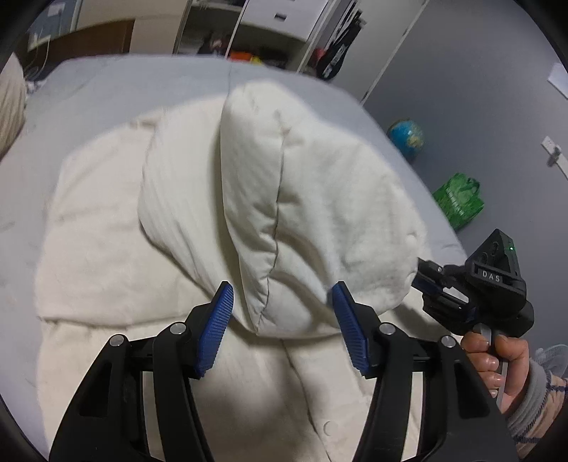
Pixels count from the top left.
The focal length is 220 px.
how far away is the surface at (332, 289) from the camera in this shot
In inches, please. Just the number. 4.3
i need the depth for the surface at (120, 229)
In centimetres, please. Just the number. 15.2
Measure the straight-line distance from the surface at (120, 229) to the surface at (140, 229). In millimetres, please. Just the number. 19
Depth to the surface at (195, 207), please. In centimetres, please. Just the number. 15.7
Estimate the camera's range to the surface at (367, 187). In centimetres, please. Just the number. 11.2
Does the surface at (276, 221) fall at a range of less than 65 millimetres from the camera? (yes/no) No.
